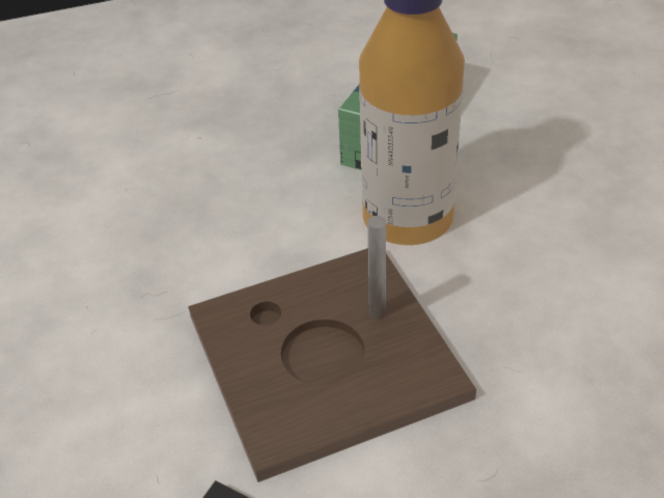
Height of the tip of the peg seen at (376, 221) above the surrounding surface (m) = 0.068
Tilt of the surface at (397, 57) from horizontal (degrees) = 64
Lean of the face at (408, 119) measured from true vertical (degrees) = 0
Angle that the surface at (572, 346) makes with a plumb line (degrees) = 90
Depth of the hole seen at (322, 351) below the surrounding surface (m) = 0.006
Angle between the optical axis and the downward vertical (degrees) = 46
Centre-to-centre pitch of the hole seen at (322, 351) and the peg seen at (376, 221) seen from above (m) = 0.039
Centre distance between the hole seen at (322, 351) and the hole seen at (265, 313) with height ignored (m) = 0.042
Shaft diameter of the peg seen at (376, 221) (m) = 0.009
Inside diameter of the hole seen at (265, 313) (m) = 0.017
